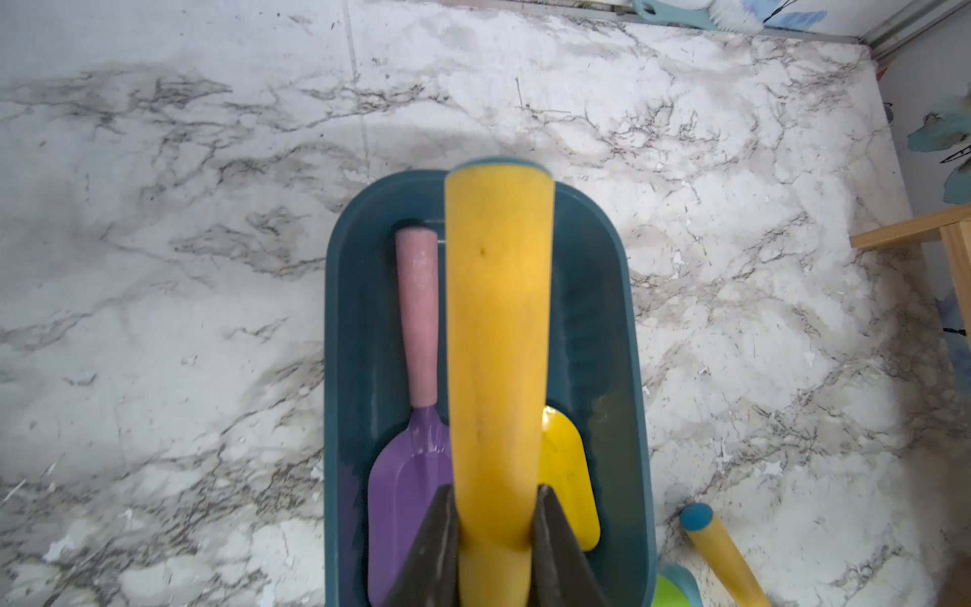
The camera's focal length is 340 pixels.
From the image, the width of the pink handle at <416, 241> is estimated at 22 millimeters.
